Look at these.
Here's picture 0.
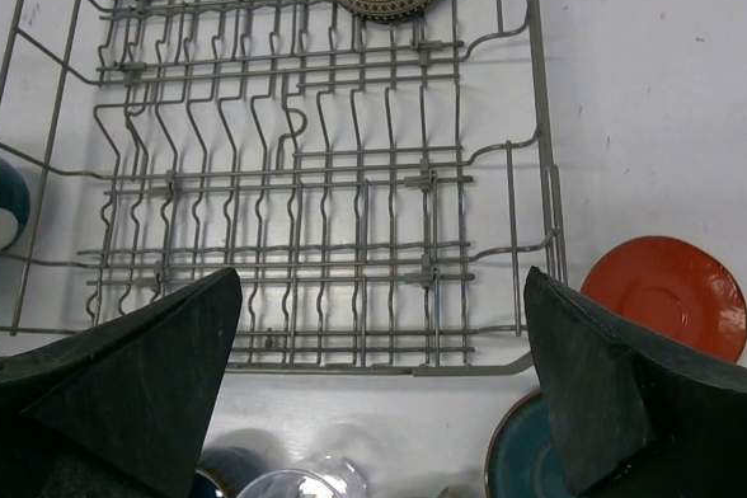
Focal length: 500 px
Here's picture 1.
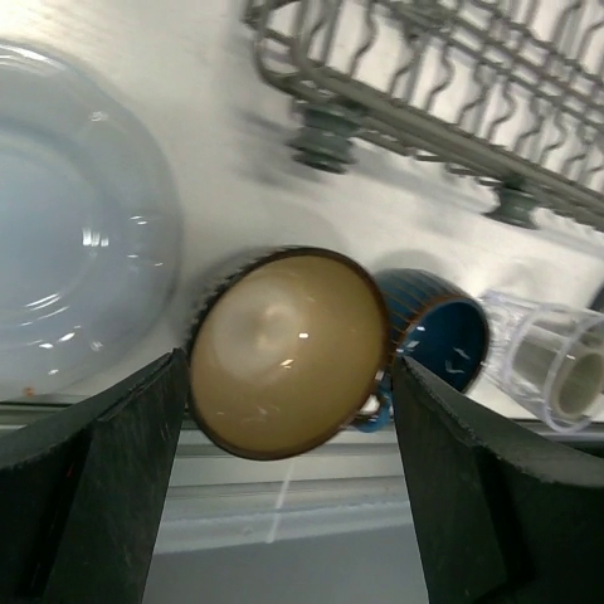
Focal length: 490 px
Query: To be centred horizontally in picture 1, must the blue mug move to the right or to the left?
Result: Left
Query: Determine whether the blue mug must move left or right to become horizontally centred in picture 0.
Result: Right
